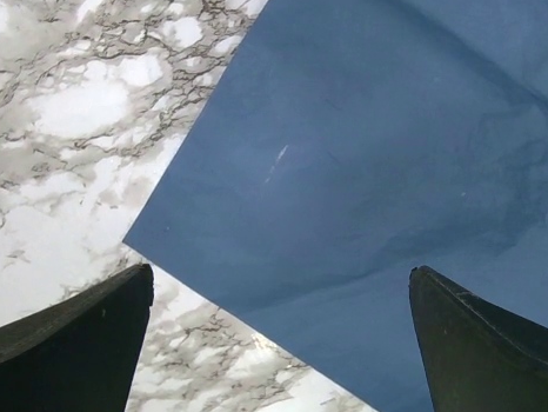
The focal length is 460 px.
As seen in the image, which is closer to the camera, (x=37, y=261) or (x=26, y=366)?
(x=26, y=366)

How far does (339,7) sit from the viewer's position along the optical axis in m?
0.334

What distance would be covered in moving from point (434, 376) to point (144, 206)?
0.284 meters

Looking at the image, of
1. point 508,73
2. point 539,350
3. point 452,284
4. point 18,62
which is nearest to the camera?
point 539,350

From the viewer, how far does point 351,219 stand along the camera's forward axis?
34.9 cm

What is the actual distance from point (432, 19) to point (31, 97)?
306 mm

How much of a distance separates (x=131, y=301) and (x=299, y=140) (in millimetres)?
234

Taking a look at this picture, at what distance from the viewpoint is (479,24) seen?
0.325 m

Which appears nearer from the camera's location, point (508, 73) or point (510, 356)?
point (510, 356)

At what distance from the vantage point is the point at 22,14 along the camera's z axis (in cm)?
35.6

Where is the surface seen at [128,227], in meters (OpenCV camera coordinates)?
(-0.113, 0.017, 0.366)

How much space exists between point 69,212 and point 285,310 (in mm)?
185

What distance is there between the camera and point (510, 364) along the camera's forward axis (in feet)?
0.253

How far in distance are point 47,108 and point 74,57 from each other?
4.5cm

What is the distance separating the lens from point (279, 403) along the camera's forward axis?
37.0cm

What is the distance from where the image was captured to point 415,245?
34.7cm

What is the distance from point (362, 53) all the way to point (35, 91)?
249 millimetres

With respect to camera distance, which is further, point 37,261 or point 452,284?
point 37,261

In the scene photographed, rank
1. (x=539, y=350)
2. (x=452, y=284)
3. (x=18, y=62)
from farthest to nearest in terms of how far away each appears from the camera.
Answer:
(x=18, y=62) > (x=452, y=284) > (x=539, y=350)

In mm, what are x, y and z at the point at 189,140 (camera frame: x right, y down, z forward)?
(-63, -49, 354)

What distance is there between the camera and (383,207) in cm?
34.6

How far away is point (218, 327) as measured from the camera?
36.8cm

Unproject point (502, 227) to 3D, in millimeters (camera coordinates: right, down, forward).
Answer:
(174, 17, 341)
